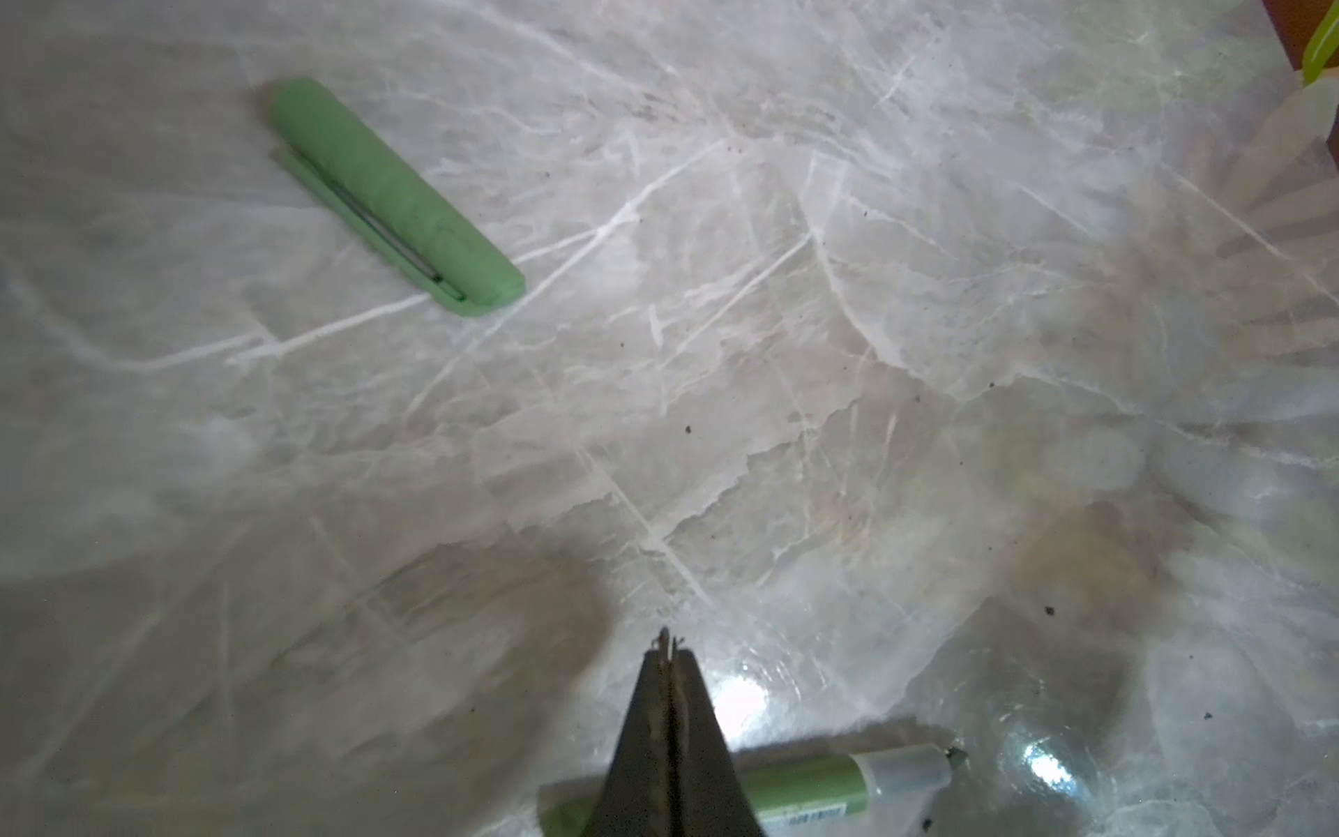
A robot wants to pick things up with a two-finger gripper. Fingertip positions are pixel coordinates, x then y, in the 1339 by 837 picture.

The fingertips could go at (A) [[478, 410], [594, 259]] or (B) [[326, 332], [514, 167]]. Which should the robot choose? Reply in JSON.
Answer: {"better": "B", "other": "misses"}

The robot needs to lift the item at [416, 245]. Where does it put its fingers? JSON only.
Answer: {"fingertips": [[198, 103], [572, 318]]}

